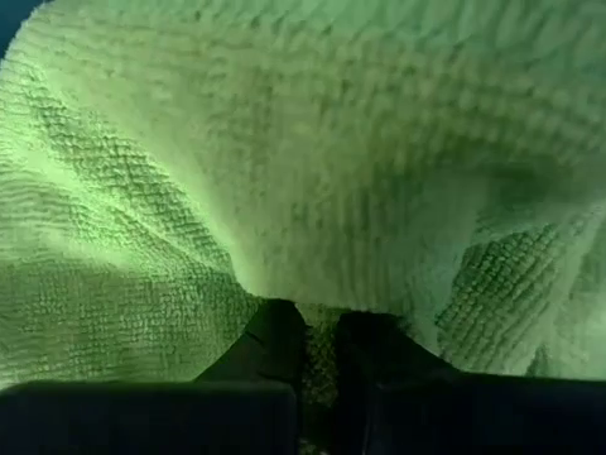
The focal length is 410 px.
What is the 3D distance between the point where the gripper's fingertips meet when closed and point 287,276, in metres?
0.023

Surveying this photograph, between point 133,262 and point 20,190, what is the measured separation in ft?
0.119

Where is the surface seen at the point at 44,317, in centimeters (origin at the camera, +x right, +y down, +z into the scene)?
(-7.0, 2.5, 10.6)

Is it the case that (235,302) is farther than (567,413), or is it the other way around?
(235,302)

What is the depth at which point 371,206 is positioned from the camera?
3.28 inches

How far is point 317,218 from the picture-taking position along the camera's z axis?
3.34 inches

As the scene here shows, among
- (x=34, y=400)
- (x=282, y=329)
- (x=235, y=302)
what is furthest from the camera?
(x=235, y=302)

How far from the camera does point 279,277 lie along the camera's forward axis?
0.090m

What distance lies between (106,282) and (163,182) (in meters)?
0.033

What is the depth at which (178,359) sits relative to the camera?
0.341 feet

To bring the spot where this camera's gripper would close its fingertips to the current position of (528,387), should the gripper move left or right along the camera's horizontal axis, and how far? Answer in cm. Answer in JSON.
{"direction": "right", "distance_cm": 1.8}

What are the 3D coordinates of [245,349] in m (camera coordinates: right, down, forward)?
(-0.010, 0.020, 0.068)

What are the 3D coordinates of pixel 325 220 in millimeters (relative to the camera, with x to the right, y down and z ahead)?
(4, -1, 85)

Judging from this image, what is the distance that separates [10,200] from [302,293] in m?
0.083

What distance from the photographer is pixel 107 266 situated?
0.107 m

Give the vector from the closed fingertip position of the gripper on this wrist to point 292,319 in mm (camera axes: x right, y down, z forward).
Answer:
(-4, -1, -26)

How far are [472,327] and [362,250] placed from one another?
3.5 centimetres

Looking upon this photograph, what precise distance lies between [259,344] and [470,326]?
5.4 centimetres

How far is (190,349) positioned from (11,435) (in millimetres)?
72

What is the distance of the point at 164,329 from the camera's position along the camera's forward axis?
104mm

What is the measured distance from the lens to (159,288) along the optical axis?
4.14 inches

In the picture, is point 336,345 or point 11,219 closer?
point 336,345

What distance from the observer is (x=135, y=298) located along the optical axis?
0.106 metres

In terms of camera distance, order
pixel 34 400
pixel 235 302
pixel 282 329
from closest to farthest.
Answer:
pixel 34 400 → pixel 282 329 → pixel 235 302

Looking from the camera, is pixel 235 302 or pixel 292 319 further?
pixel 235 302

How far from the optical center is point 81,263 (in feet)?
0.352
